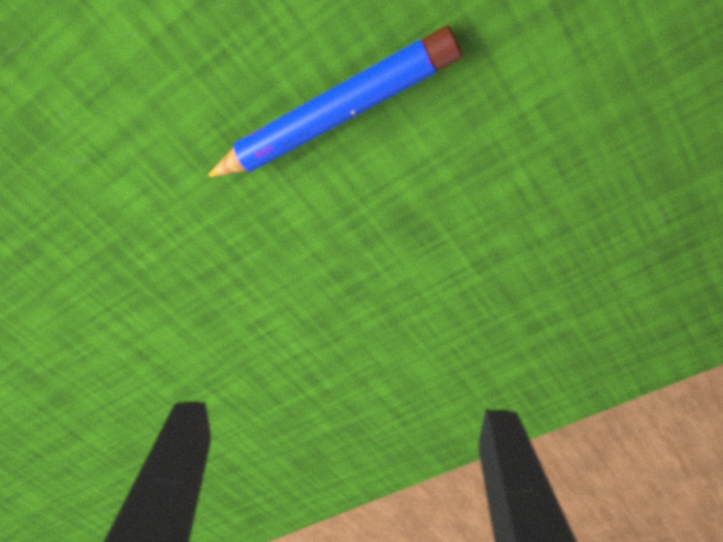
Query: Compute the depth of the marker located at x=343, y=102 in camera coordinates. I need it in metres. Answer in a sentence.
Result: The camera is separated from the marker located at x=343, y=102 by 0.258 m.
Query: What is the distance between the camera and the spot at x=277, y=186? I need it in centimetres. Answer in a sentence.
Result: Looking through the camera, the spot at x=277, y=186 is about 29.5 cm away.
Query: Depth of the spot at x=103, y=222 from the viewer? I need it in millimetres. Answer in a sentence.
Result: In this image, the depth of the spot at x=103, y=222 is roughly 307 mm.
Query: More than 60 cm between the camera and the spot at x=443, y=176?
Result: no
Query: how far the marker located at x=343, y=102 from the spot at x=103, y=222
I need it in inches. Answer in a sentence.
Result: The marker located at x=343, y=102 and the spot at x=103, y=222 sit about 5.3 in from each other.
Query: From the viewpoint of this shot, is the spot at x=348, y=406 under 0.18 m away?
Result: no
